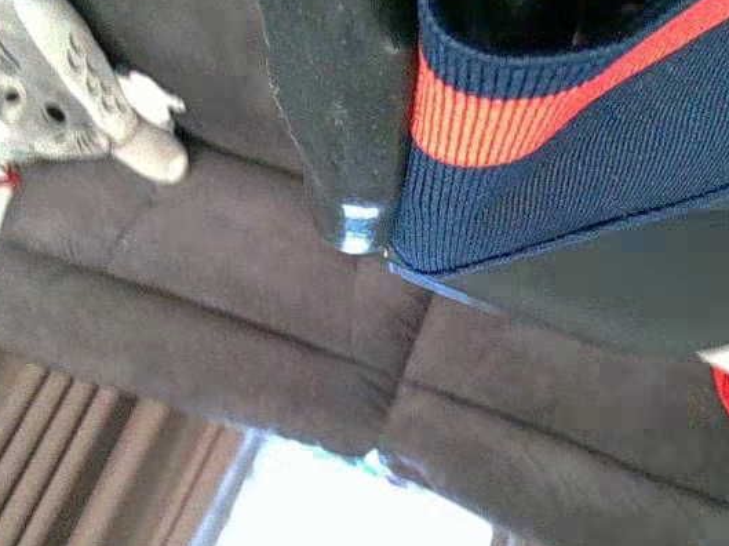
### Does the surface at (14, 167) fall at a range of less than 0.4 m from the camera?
No.

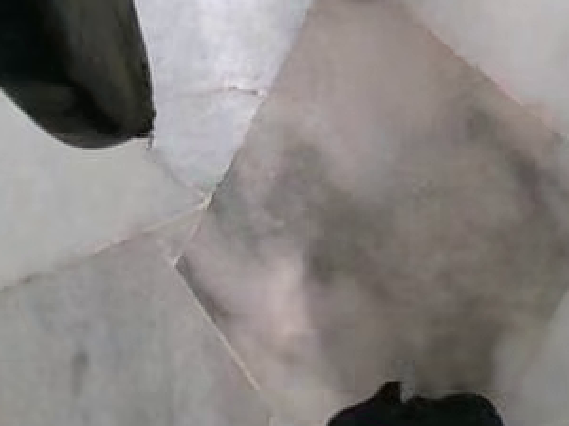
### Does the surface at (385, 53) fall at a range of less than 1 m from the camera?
Yes.

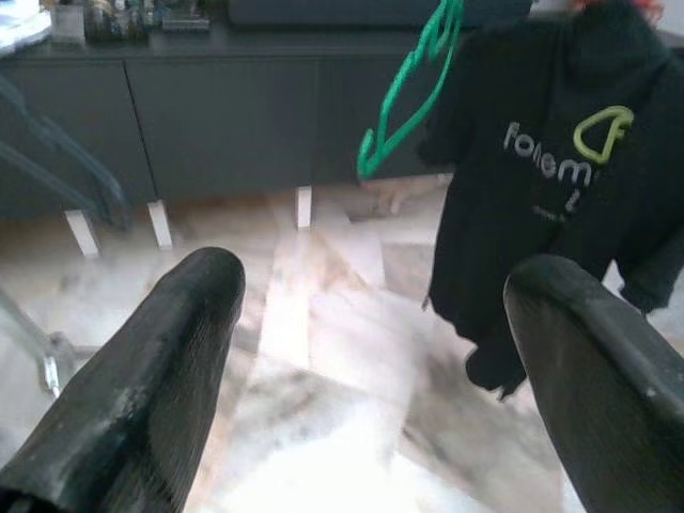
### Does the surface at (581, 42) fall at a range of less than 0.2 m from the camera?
No.

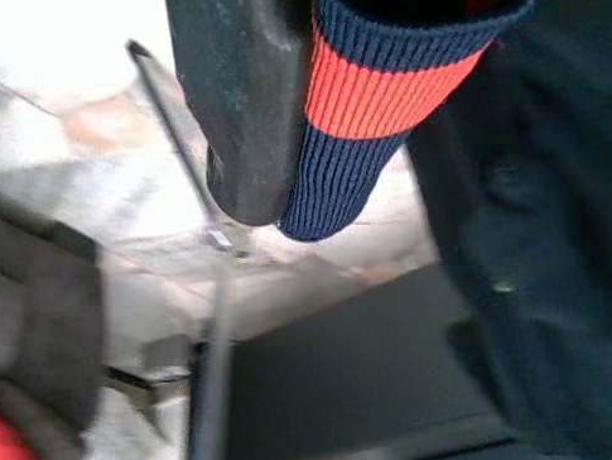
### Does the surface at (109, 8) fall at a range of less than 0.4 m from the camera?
No.

